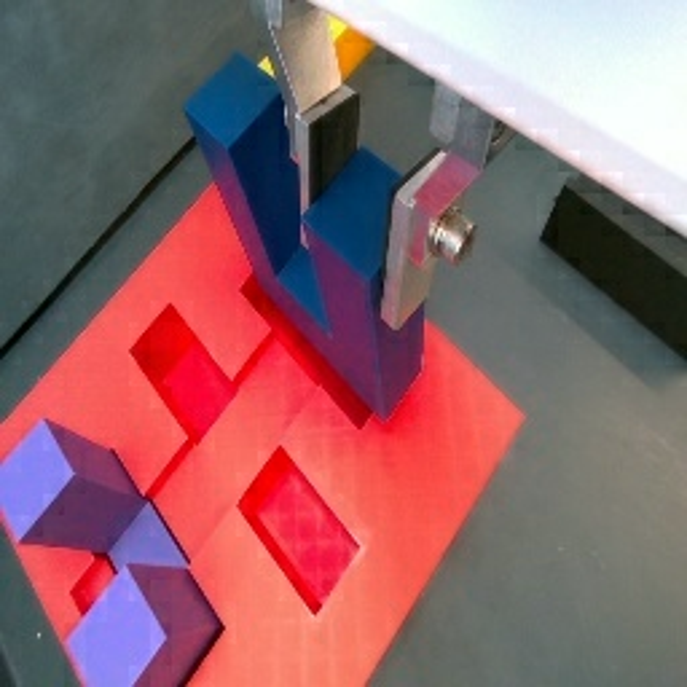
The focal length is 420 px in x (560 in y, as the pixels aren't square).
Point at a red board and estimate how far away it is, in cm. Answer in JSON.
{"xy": [234, 441], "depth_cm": 24.9}
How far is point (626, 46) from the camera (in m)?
0.060
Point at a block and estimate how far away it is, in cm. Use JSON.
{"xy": [57, 487], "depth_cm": 18.3}
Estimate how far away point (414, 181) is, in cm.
11.7
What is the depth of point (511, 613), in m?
0.246
